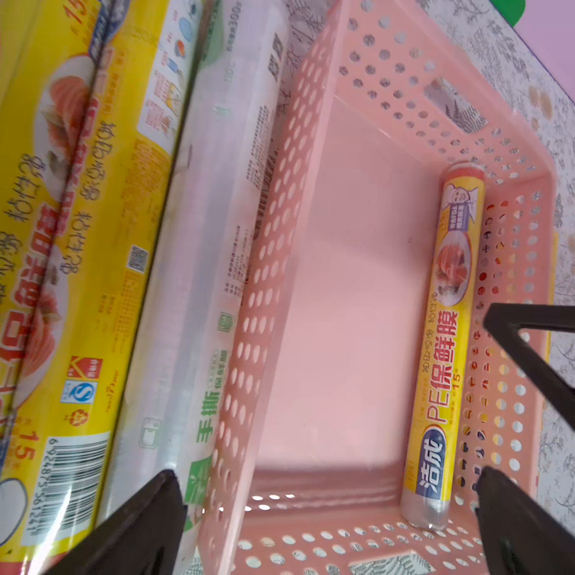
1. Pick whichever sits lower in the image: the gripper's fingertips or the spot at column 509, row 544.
the spot at column 509, row 544
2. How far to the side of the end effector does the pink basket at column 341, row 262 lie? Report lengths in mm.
right 5
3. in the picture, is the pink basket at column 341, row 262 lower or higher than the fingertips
higher
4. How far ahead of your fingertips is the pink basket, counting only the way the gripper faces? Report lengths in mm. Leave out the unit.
181
